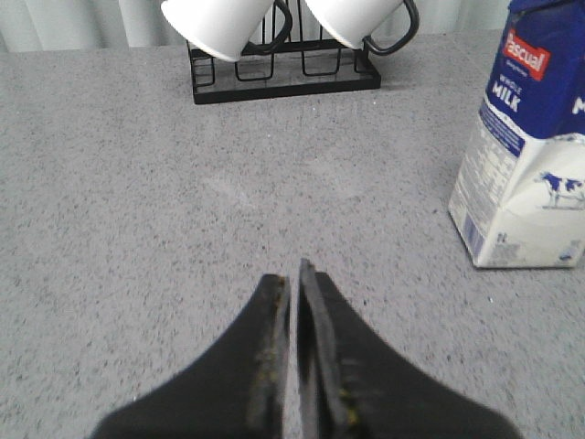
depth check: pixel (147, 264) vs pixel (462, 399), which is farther pixel (147, 264)
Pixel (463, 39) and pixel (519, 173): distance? 18.2 inches
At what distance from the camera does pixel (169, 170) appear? 16.7 inches
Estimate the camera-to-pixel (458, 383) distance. 10.4 inches
